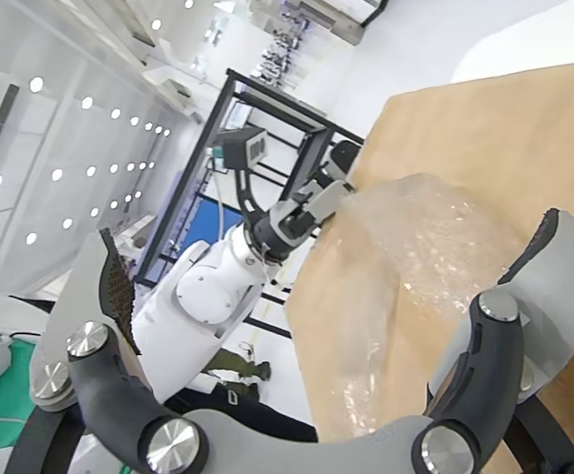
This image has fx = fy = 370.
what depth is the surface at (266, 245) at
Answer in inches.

15.7 in.

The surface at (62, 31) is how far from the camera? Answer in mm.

4300 mm.

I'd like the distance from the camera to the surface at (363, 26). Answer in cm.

457.3 cm.

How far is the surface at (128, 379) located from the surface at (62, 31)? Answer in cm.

551.0 cm.

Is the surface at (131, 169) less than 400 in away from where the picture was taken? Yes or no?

Yes.

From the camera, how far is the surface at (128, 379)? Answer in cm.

8.1 cm.

